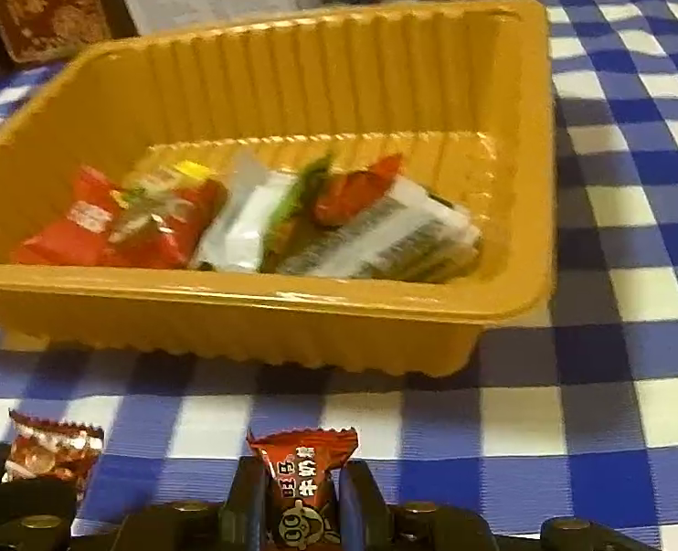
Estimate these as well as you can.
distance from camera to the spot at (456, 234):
26.6 centimeters
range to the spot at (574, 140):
33.0 centimeters
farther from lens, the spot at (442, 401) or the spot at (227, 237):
the spot at (227, 237)
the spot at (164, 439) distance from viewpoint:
23.8 centimeters
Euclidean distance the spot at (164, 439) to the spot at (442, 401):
10.1 centimeters
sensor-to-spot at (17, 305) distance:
25.8 centimeters
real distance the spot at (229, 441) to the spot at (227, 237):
8.8 centimeters
